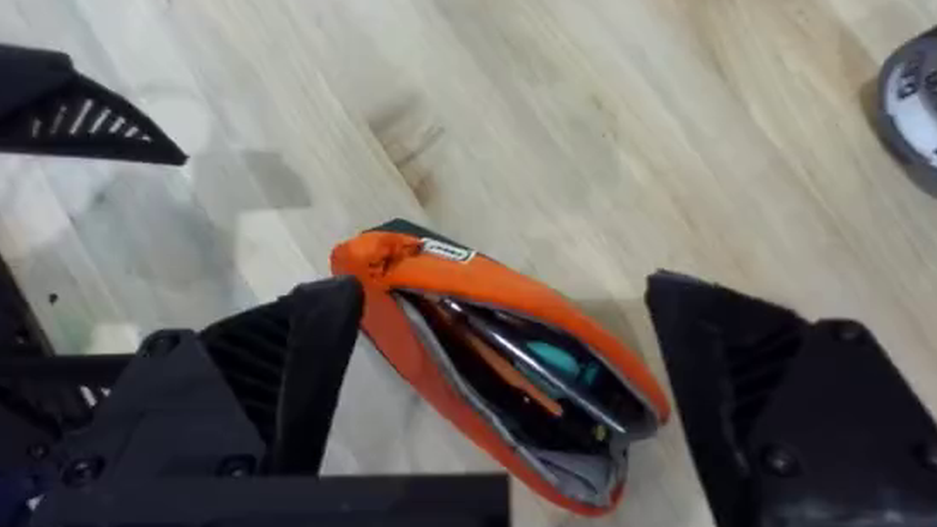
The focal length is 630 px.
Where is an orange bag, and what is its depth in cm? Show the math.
Position in the image: (520, 371)
Opposite edges: (359, 237), (625, 457)
Size in pixels = √((625 − 359)² + (457 − 237)²) = 345 px
Physical size ≈ 21.1 cm
Distance from the camera = focal length × physical size / size in pixels = 630 × 21.1 / 345 = 38.5 cm
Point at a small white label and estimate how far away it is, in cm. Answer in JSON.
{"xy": [436, 248], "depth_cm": 40.2}
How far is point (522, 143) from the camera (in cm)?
44.9
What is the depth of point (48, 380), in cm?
27.5
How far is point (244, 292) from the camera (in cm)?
45.6
